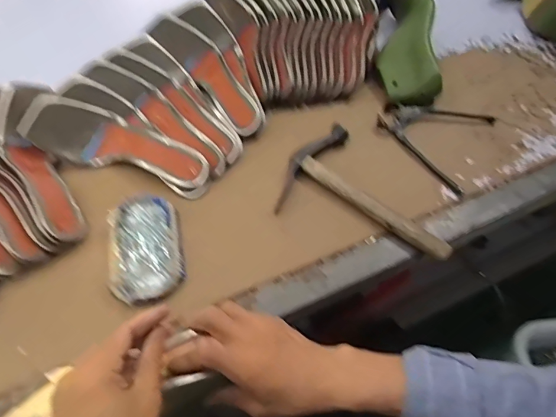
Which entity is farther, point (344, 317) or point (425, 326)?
point (425, 326)

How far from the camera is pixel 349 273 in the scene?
485mm

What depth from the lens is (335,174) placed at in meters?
0.546

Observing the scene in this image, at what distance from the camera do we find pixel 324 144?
0.575 m

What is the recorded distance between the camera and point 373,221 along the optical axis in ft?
1.695

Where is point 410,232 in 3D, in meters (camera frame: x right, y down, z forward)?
(0.156, 0.028, 0.498)

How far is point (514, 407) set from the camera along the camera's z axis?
338 mm

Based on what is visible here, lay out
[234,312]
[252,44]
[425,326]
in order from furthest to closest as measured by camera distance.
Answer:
[425,326] → [252,44] → [234,312]

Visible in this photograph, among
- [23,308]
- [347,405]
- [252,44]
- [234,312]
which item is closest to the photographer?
[347,405]

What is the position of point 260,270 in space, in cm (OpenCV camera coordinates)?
(-2.2, 7.7, 52.7)

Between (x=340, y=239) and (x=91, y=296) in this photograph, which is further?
(x=340, y=239)

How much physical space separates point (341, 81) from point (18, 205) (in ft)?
1.506

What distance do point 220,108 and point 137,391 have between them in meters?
0.417

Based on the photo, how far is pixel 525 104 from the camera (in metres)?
0.636

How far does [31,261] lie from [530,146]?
25.81 inches

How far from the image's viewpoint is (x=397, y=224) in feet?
1.652

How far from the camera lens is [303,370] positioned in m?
0.357

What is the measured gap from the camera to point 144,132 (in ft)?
1.835

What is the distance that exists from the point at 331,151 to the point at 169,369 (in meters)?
0.351

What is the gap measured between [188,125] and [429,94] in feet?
1.156

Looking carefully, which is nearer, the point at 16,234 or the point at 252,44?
the point at 16,234

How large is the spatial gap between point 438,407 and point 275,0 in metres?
0.619

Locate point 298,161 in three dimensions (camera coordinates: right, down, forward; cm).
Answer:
(2.6, -6.1, 55.1)
